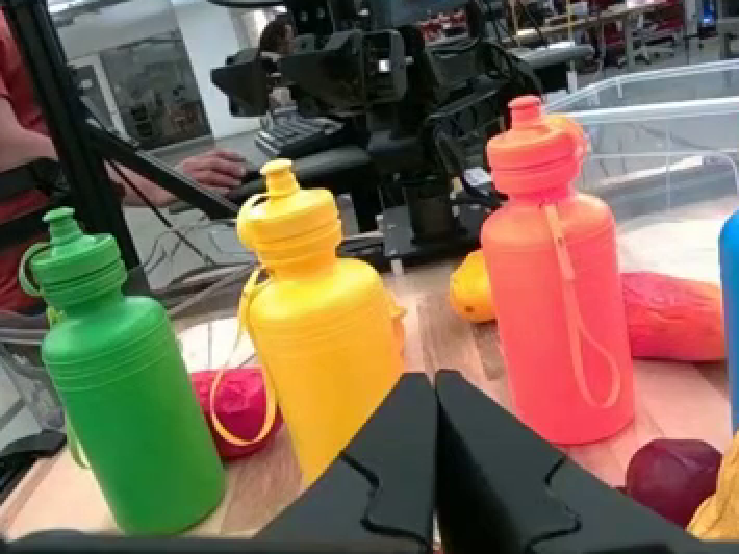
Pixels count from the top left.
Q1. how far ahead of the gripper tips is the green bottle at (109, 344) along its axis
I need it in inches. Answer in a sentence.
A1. Projected onto the approach axis, the distance from the fingertips to the green bottle at (109, 344) comes to 9.0 inches.

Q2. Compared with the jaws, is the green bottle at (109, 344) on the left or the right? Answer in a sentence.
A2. Relative to the end effector, the green bottle at (109, 344) falls on the left.

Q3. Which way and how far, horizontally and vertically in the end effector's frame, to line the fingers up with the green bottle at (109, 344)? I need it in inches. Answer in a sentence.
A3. To center the green bottle at (109, 344) on the tool axis, the gripper moves 5.9 inches to the left and 3.9 inches down.

